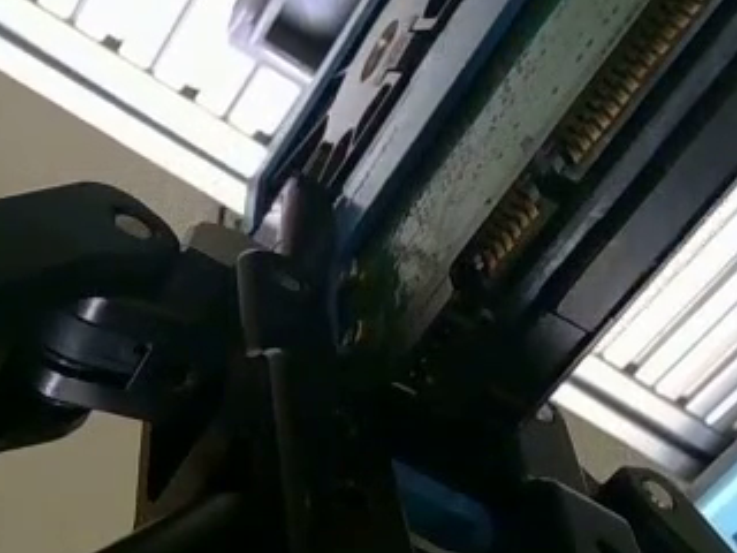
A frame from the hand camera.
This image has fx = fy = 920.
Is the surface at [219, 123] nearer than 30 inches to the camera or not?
yes

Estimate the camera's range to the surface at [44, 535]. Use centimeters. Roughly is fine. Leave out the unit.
147

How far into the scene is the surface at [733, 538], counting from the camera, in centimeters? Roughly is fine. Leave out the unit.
51

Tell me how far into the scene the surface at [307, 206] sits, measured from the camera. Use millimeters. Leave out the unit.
149

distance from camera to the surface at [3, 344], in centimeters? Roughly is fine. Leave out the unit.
10

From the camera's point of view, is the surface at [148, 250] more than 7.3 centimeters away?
yes

